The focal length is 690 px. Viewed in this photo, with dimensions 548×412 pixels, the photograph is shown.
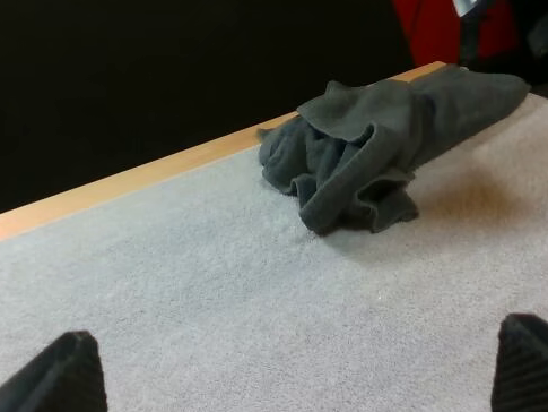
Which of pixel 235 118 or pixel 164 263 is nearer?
pixel 164 263

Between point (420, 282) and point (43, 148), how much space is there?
0.788 meters

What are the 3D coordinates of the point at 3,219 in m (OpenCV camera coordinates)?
(-0.295, 0.014, 0.754)

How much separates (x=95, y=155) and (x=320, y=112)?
560 millimetres

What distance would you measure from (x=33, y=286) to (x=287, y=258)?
0.240 meters

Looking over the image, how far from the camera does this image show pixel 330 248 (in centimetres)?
65.2

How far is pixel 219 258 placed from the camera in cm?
65.5

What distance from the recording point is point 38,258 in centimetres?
68.6

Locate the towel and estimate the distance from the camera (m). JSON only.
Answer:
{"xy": [376, 145], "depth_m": 0.646}

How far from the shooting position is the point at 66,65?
3.703ft

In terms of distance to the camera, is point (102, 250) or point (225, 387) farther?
point (102, 250)

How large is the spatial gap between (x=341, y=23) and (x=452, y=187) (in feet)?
2.487

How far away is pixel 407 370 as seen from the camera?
51.8 cm

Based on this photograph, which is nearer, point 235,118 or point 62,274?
point 62,274

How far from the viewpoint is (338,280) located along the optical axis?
61.2 centimetres

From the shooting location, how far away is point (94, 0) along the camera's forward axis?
1106 millimetres

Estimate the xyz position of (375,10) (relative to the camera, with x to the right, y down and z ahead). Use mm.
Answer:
(212, -407, 1442)

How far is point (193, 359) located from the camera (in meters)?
0.549
